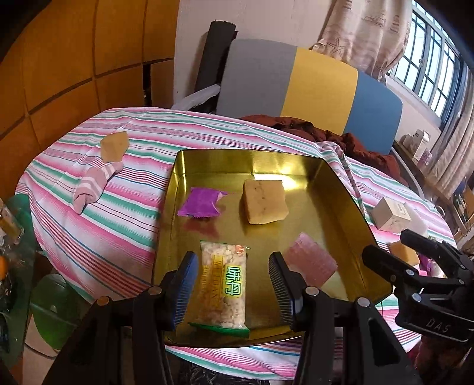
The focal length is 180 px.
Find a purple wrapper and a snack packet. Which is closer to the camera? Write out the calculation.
Purple wrapper: pixel (200, 205), depth ≈ 23.2 cm
Snack packet: pixel (222, 277), depth ≈ 17.3 cm
Comparison: 17.3 < 23.2
Answer: snack packet
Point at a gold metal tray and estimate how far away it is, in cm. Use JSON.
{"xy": [323, 210], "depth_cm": 29.0}
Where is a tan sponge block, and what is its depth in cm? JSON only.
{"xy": [264, 197], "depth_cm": 25.2}
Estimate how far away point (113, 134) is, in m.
0.319
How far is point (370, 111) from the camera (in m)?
0.696
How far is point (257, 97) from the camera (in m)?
0.857
